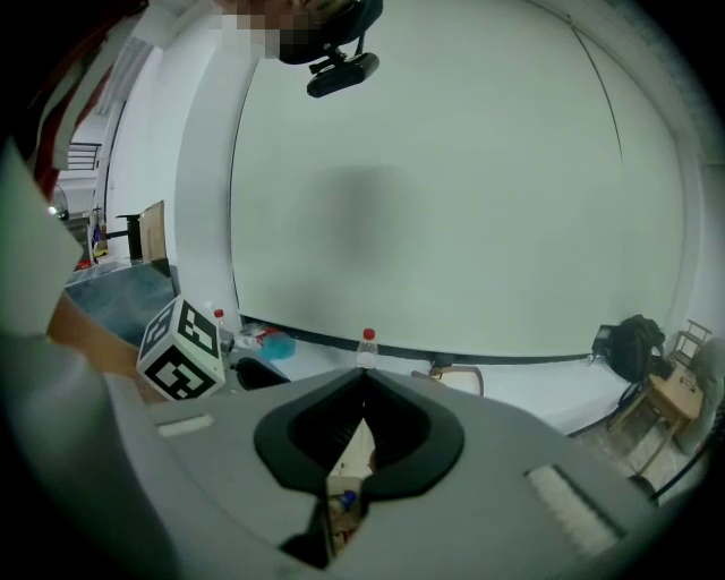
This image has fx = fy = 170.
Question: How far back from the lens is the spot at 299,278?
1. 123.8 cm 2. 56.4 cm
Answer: 2

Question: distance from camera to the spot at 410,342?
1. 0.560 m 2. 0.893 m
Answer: 1

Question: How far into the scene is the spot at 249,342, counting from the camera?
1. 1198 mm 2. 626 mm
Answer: 2

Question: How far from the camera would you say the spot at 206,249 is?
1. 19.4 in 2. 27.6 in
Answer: 1

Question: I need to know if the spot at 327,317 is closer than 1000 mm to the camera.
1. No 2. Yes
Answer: 2

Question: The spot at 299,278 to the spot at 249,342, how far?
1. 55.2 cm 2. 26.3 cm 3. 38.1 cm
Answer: 3

